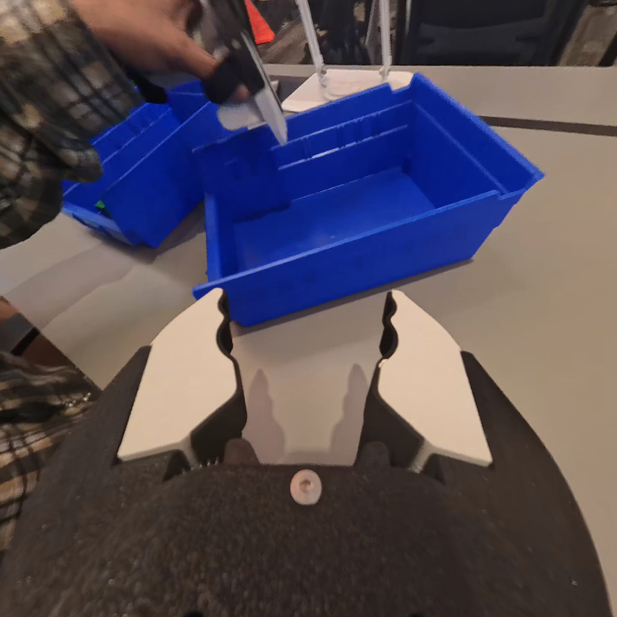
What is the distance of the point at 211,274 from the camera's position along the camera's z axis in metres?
0.28

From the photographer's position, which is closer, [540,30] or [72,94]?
[72,94]

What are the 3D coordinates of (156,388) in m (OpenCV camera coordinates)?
(-0.042, 0.022, 0.072)

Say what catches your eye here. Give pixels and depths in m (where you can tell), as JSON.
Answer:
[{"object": "empty blue box", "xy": [350, 260], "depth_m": 0.223}, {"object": "green cube", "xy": [100, 204]}, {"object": "plaid sleeve", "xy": [43, 117], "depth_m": 0.219}]

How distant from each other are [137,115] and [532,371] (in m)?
0.69

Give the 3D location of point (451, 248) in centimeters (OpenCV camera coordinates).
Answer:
(13.8, -5.7, 24.9)

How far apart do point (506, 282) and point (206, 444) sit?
308mm

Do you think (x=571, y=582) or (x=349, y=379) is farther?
(x=349, y=379)

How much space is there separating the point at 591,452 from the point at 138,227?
517 millimetres

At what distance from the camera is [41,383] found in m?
0.30

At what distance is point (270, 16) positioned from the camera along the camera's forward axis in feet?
7.20

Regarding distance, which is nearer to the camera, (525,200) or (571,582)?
(571,582)

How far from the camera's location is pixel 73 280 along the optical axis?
39.4 centimetres

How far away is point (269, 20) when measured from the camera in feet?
7.23

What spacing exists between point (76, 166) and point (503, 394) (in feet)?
1.22

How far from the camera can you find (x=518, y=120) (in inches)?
14.86

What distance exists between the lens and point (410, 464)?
0.07 m

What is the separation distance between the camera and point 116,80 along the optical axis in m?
0.23
